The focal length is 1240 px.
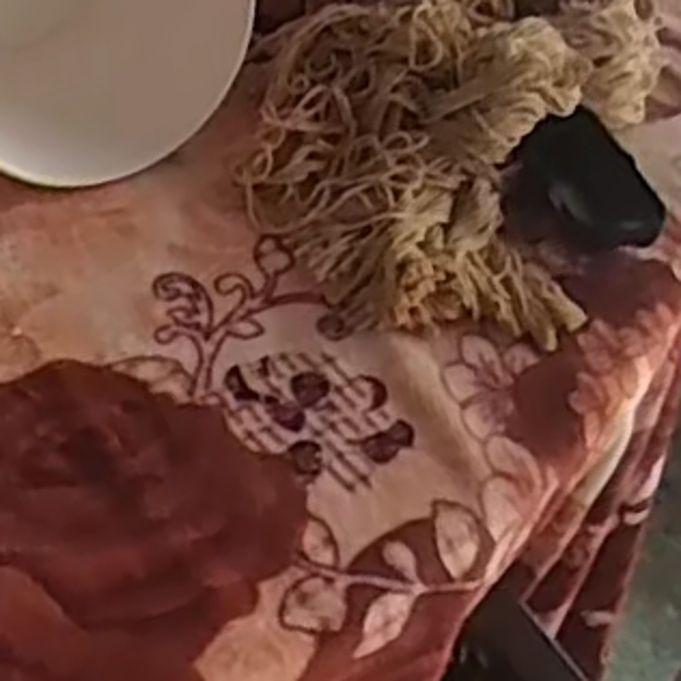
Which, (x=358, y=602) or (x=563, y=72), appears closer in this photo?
(x=358, y=602)

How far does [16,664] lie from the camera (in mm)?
426

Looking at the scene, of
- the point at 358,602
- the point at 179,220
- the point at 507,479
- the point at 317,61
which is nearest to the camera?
the point at 358,602

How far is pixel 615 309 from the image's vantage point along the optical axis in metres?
0.603

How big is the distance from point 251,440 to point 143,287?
0.341 ft

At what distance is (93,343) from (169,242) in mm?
78

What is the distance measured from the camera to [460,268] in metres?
0.589

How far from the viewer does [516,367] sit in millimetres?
567

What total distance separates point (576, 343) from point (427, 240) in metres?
0.086

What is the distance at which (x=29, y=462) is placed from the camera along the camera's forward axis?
19.34 inches

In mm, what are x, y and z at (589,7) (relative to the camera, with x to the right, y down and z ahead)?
(139, -186, 704)

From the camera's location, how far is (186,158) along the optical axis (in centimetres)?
64.6

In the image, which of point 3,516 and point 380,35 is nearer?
point 3,516

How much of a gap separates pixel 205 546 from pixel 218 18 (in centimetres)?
27.6

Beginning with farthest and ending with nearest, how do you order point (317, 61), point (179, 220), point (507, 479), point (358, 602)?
point (317, 61), point (179, 220), point (507, 479), point (358, 602)

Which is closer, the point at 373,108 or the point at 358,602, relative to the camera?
the point at 358,602

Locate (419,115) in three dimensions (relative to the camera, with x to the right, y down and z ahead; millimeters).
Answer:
(41, -117, 649)

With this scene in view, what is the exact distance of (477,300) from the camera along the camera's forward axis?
579 mm

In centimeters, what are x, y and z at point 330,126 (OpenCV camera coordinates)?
(-0.5, -11.1, 64.6)

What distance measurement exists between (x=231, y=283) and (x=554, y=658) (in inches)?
8.97

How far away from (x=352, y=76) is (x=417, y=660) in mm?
315

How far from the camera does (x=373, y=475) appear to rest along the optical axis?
20.17 inches

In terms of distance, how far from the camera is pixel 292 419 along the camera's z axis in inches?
20.78
